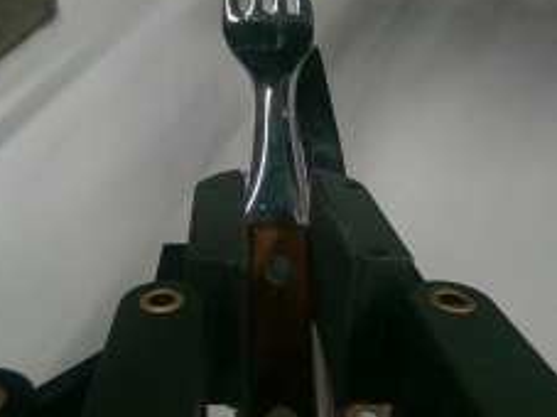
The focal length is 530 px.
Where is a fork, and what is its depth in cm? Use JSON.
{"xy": [268, 30], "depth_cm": 12.5}
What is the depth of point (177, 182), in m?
0.18
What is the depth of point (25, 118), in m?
0.19
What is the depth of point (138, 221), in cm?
17.0
